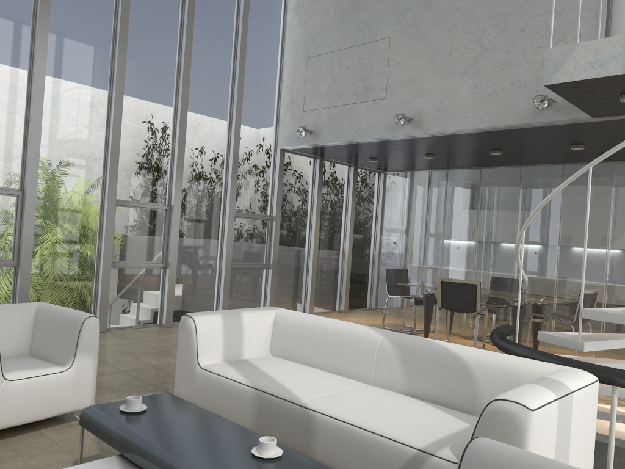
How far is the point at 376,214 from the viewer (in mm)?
10536

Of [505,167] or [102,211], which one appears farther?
[505,167]

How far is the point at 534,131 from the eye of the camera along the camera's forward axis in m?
6.15

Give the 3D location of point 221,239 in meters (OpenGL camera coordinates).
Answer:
(-1.32, -0.07, -7.91)

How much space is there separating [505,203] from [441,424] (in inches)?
261

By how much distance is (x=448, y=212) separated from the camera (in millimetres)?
9507

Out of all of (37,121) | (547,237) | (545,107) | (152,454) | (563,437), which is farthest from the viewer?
(547,237)

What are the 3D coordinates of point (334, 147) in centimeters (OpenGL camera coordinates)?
(33, 131, -812)

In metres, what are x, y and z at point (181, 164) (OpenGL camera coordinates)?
(-1.75, 0.93, -7.24)

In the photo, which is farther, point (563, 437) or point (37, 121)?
point (37, 121)

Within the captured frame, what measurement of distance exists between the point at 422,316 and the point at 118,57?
21.3 feet

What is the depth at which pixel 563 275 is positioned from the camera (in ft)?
26.5

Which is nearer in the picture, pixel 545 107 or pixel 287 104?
pixel 545 107

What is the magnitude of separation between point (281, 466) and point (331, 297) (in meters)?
7.56

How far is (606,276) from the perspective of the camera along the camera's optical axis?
7726 mm

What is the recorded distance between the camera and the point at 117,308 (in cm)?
680

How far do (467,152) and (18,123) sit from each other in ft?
18.8

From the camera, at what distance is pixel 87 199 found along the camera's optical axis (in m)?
6.47

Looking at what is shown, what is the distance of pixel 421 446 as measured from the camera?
2.55 metres

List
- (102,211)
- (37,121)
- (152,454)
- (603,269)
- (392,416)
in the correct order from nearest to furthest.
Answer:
(152,454), (392,416), (37,121), (102,211), (603,269)

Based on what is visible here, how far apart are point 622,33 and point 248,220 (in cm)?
529

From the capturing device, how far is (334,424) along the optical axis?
9.47 feet

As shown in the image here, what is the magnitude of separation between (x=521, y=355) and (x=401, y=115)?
3856 millimetres
